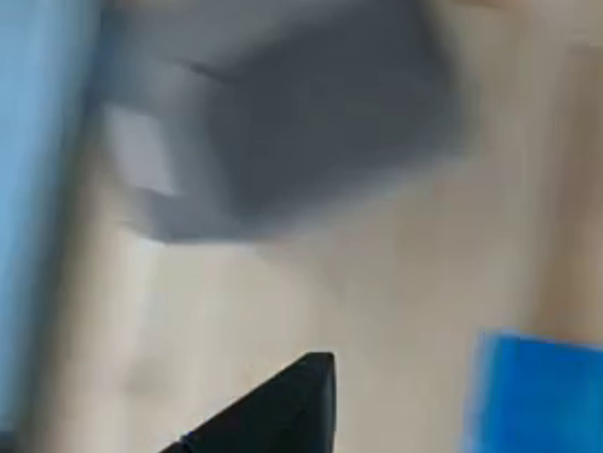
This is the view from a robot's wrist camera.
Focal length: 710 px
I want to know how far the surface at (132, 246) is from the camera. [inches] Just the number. 20.2
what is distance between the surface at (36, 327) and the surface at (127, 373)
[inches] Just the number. 3.2
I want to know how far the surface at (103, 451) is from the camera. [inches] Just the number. 19.7
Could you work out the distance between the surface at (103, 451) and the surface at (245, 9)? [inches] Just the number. 12.2
